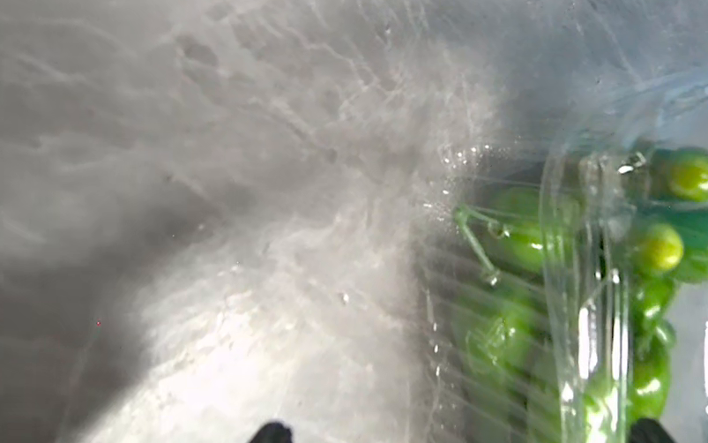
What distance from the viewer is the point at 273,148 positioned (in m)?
0.13

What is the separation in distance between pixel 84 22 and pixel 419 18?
7.3cm

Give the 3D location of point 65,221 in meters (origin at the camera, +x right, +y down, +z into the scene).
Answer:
(-0.044, -0.001, 0.107)

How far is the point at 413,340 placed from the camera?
16.2 centimetres

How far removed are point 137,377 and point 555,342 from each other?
0.274 feet

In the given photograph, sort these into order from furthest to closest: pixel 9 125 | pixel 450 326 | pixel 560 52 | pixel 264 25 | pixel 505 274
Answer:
pixel 560 52 > pixel 450 326 > pixel 505 274 > pixel 264 25 > pixel 9 125

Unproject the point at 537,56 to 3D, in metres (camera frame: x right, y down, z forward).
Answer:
(0.057, -0.048, 0.173)

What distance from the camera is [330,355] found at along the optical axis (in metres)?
0.15

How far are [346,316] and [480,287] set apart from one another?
0.03 m

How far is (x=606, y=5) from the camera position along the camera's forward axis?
195 mm

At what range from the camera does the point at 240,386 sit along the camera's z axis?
133mm

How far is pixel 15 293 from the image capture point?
0.344 ft

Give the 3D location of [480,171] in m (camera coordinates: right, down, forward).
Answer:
(0.037, -0.014, 0.166)

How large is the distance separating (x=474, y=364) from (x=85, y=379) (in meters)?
0.09

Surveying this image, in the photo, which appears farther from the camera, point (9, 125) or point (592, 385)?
point (592, 385)

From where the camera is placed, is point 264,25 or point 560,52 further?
point 560,52

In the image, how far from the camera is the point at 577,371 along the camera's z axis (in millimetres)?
134

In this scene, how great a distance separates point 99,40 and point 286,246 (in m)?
0.05

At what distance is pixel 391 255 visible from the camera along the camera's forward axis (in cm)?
15.1

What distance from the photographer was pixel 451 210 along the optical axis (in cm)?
16.2

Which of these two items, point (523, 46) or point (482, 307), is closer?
point (482, 307)

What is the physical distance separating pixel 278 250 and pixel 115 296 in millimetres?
31

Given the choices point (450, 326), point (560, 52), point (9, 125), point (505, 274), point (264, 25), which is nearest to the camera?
point (9, 125)
